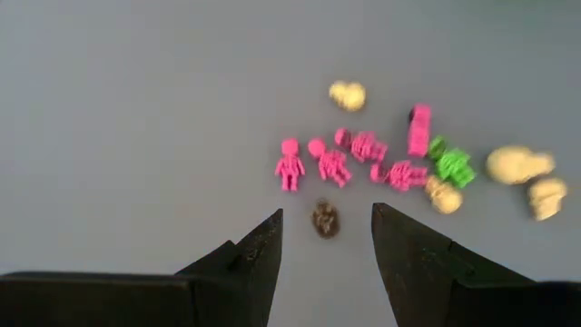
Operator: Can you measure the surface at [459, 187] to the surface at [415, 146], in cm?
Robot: 4 cm or so.
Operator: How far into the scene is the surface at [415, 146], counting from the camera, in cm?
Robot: The surface at [415, 146] sits about 18 cm away.
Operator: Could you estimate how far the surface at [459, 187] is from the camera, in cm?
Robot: Its depth is about 19 cm.
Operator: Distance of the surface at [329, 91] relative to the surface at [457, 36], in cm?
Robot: It's about 10 cm.
